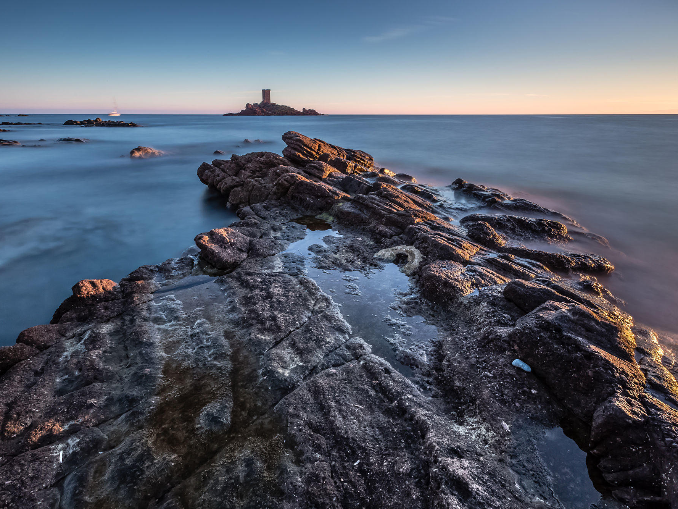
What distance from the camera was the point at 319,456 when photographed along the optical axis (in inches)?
141

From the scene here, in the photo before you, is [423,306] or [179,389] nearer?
[179,389]

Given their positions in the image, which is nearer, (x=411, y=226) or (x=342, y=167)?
(x=411, y=226)

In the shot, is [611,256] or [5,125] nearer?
[611,256]

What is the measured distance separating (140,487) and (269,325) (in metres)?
2.81

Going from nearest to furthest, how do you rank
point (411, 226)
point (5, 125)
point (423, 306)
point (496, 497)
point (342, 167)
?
1. point (496, 497)
2. point (423, 306)
3. point (411, 226)
4. point (342, 167)
5. point (5, 125)

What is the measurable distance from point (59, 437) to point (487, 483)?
513cm

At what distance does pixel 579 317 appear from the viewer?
16.4 ft

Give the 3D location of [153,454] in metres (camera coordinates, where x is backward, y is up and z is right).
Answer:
(-3.53, -2.37, -2.20)

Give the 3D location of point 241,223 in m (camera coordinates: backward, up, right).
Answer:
(-10.29, 1.05, -3.34)

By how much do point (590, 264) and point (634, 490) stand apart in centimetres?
703

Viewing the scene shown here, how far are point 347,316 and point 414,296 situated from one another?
68.0 inches

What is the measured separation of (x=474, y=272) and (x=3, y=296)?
1146cm

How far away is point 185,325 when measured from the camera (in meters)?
5.75

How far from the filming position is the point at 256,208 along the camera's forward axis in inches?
478

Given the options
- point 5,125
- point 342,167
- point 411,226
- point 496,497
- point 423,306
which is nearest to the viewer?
point 496,497

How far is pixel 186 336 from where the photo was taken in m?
5.48

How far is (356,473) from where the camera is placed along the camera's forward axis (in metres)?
3.45

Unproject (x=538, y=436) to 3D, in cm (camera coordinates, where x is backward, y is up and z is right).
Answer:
(-394, -234, 255)

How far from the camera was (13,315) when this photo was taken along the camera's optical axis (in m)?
6.71

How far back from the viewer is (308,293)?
6.77 metres

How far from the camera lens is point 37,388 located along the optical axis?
166 inches

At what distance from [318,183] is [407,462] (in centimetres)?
1098
